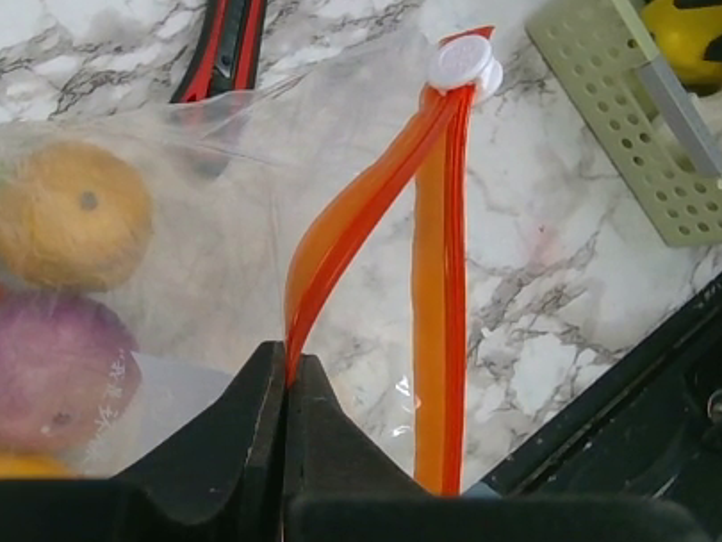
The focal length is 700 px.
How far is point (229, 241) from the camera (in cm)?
37.8
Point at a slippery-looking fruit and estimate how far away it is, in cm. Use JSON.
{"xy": [43, 371], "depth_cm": 28.3}
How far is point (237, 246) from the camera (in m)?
0.380
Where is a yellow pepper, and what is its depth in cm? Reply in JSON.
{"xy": [685, 32], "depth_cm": 44.4}
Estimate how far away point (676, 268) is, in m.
0.499
